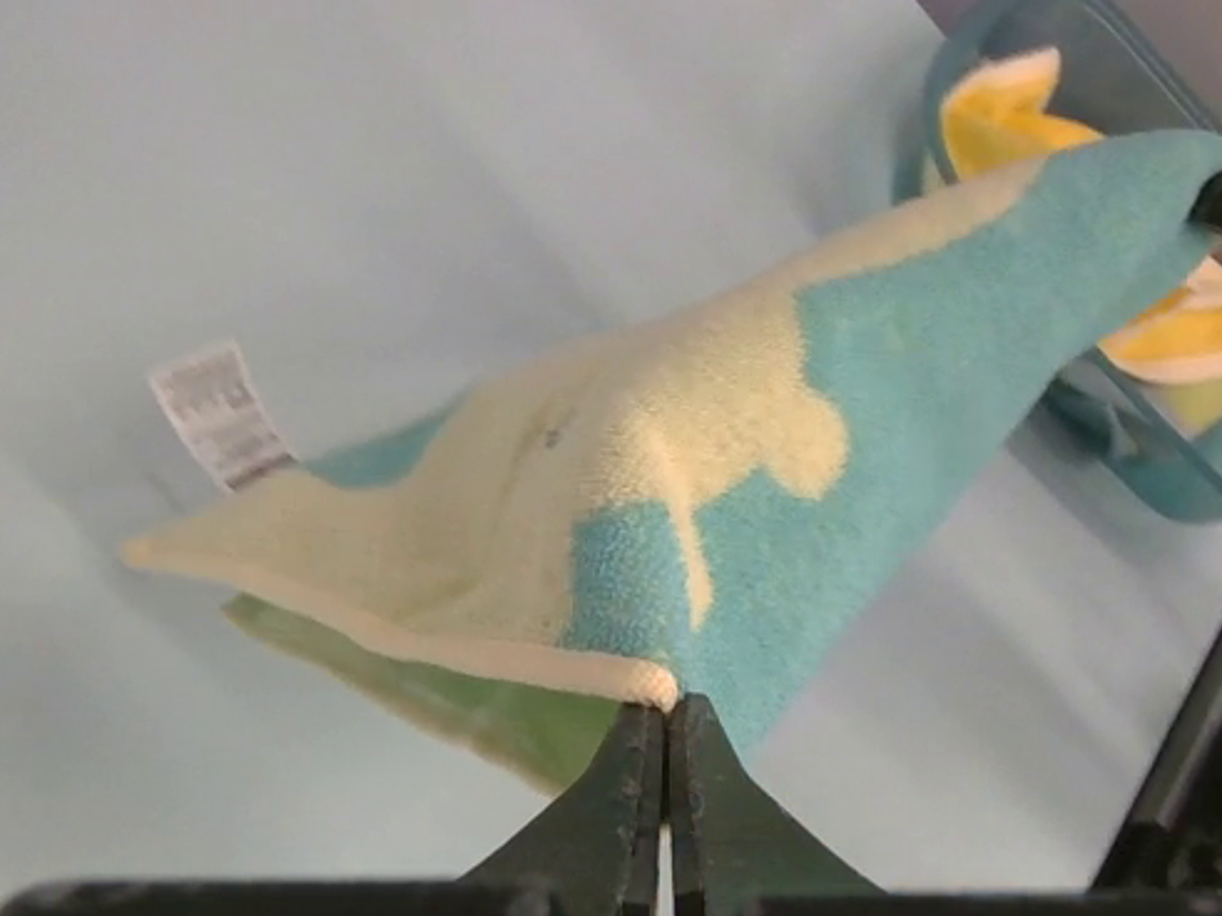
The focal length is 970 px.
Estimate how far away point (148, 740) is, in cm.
34.0
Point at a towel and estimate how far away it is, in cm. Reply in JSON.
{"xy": [722, 416], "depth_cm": 17.7}
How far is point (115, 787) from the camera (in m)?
0.332
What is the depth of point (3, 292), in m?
0.357
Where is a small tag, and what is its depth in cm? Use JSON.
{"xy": [212, 409], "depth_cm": 38.0}
